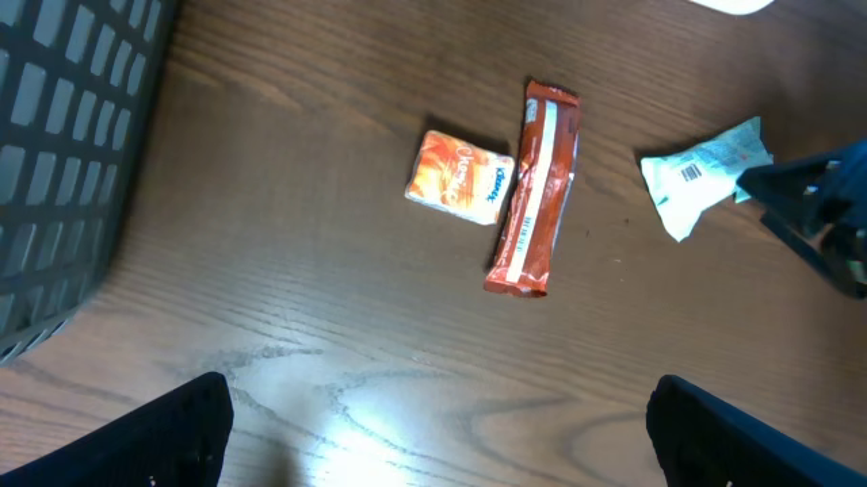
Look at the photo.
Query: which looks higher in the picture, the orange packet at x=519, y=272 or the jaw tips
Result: the orange packet at x=519, y=272
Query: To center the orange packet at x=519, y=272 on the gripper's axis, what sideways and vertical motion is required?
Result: 2.6 in right and 4.0 in down
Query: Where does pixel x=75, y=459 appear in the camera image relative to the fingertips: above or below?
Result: below
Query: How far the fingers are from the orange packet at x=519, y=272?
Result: 10.3 in
